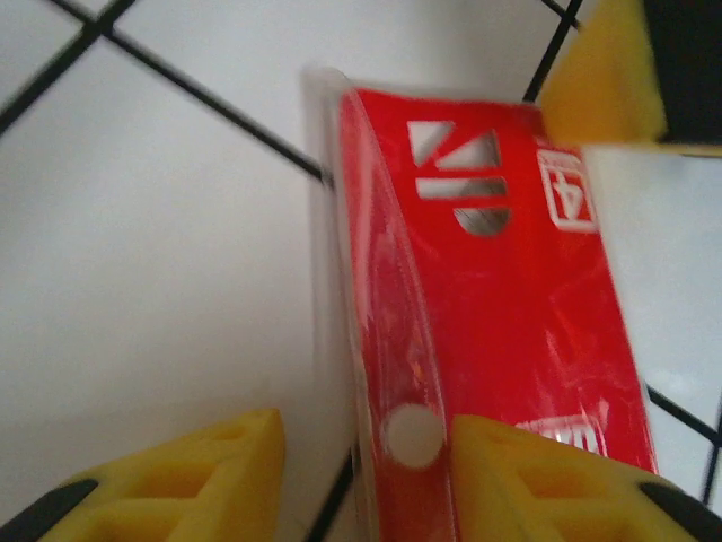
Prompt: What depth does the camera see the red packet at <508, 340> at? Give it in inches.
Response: 4.2 inches

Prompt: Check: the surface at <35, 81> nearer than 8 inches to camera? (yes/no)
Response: Yes

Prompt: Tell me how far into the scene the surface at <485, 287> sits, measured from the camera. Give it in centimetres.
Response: 10.9 centimetres

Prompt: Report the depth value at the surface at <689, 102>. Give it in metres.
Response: 0.079 metres

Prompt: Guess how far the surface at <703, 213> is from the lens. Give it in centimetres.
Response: 14.6 centimetres

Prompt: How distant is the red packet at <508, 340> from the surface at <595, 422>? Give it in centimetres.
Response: 3.2 centimetres

